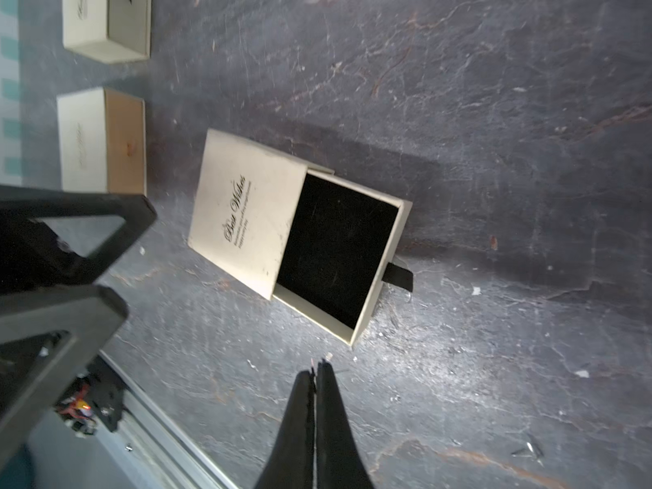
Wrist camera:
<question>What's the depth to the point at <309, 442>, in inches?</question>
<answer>Roughly 2.6 inches from the viewpoint.</answer>
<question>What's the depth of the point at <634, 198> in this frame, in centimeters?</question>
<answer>Approximately 12.0 centimeters.</answer>
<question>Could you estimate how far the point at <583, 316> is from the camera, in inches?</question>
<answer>About 5.2 inches from the camera.</answer>
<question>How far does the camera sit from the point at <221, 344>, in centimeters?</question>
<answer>Looks like 24.2 centimeters.</answer>
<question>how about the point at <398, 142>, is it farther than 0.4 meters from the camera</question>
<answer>No</answer>
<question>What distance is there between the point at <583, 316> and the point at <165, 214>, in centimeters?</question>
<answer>About 30.7 centimeters.</answer>
